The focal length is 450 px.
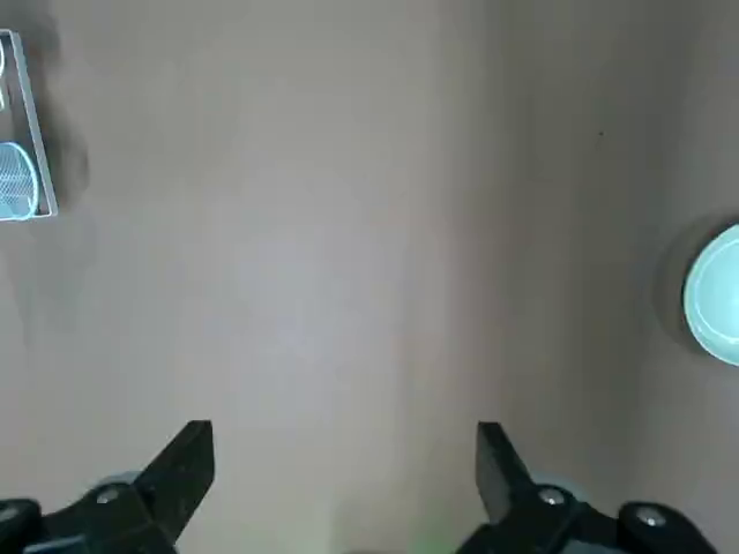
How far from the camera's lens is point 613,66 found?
1.760 ft

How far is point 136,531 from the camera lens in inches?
3.21

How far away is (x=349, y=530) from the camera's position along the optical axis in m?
0.699

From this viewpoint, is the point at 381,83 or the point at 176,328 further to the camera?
the point at 176,328

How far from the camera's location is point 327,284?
0.619m

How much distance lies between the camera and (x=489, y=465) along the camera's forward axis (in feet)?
0.403

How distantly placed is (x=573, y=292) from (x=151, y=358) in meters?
0.604

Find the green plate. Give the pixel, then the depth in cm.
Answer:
(715, 293), 54.8 cm

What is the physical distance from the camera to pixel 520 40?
1.756 feet

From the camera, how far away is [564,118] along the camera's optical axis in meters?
0.550

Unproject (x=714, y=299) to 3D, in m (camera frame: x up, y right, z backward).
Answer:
(-0.020, 0.425, -0.550)

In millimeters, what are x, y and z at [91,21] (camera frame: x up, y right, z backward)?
(329, -351, -557)

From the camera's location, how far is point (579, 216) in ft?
1.911

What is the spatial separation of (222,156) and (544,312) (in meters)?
0.478

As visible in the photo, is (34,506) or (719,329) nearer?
(34,506)

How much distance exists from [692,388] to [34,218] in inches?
36.99

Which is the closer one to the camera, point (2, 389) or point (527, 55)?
point (527, 55)

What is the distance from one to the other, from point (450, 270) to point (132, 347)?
0.467 meters
